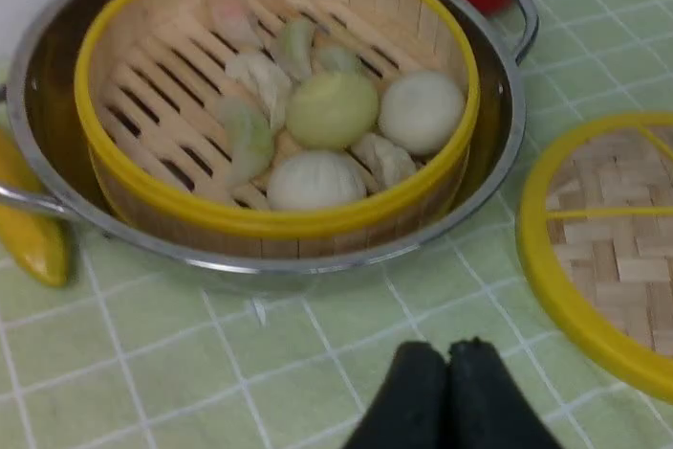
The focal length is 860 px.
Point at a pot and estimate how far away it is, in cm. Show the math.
Position in the image: (47, 131)
Opposite edges: (11, 71), (522, 139)
Size in pixels = sqrt((522 - 11)^2 + (139 - 71)^2) = 516 px
Physical size: about 26.7 cm
Distance = focal length * physical size / size in pixels = 860 * 26.7 / 516 = 44.5 cm
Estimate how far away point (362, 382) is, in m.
0.438
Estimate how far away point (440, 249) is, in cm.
50.2
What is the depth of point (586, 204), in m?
0.517
